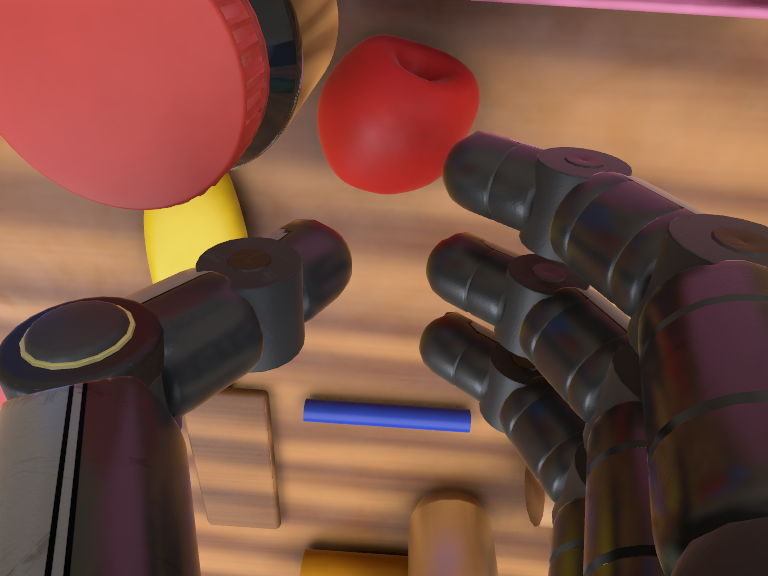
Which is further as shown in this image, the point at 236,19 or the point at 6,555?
the point at 236,19

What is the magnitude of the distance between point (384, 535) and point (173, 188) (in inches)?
14.01

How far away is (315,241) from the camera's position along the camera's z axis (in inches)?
5.58

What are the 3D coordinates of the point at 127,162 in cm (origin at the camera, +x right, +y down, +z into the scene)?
(-5.6, -2.7, 11.3)

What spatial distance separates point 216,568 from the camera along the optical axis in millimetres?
435

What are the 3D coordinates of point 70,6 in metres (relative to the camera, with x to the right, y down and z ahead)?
(-0.059, -0.053, 0.097)

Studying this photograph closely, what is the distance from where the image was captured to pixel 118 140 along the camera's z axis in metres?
0.111

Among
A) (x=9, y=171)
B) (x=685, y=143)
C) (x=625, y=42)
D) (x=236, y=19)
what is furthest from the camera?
(x=9, y=171)

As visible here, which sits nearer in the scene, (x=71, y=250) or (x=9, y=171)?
(x=9, y=171)

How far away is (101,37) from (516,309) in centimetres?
10.9

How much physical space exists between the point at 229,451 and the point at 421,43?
10.67 inches

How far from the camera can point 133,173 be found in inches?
4.52

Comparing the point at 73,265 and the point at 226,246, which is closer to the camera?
the point at 226,246

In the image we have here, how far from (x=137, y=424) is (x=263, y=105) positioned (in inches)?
3.07

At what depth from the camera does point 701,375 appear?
63 millimetres

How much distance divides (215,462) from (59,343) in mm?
280

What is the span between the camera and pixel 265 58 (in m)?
0.119

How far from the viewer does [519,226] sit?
0.128 meters

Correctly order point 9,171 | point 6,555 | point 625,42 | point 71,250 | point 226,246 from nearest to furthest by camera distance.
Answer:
point 6,555 < point 226,246 < point 625,42 < point 9,171 < point 71,250

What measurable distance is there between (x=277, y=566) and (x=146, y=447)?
40.6 cm

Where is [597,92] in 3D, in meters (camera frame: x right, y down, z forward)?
(0.089, -0.081, 0.216)

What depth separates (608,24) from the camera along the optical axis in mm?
202

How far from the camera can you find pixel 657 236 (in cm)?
9.4
